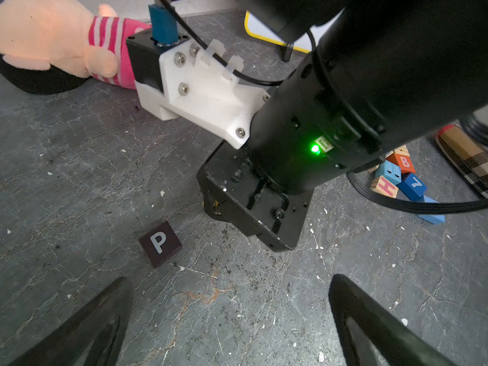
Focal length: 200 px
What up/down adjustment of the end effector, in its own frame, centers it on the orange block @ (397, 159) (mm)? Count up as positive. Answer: -40
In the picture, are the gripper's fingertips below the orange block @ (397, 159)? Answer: yes
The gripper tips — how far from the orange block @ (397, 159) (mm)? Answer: 361
